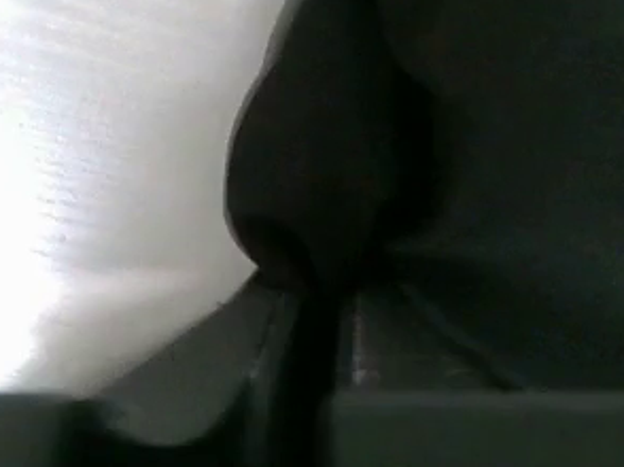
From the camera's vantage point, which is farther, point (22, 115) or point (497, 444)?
point (22, 115)

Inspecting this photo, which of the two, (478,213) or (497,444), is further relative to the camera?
(478,213)

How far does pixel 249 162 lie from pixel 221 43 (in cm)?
2.0

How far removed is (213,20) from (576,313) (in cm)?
7.4

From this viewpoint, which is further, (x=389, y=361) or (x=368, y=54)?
(x=368, y=54)

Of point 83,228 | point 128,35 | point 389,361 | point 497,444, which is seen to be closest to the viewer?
point 497,444

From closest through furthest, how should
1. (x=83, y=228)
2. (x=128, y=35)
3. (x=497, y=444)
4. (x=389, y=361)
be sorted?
(x=497, y=444)
(x=389, y=361)
(x=128, y=35)
(x=83, y=228)

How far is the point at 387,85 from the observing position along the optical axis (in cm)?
11.9

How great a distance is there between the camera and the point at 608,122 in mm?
121

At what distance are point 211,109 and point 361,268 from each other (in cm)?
3.3

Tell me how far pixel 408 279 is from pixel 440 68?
31 mm

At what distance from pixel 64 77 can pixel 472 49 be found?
2.26 inches

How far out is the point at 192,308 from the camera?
0.161 m

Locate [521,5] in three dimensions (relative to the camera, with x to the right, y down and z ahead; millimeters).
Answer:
(29, -31, 111)

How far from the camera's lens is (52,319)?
0.533ft

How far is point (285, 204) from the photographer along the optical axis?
0.417ft

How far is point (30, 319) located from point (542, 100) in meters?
0.103

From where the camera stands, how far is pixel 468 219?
0.130 meters

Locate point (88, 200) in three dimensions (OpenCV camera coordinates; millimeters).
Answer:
(-36, -6, 137)

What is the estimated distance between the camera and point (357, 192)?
127 millimetres

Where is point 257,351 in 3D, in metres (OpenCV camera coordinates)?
(-0.006, 0.013, 0.095)

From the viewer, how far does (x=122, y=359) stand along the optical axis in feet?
0.573

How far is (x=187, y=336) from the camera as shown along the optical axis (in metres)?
0.101
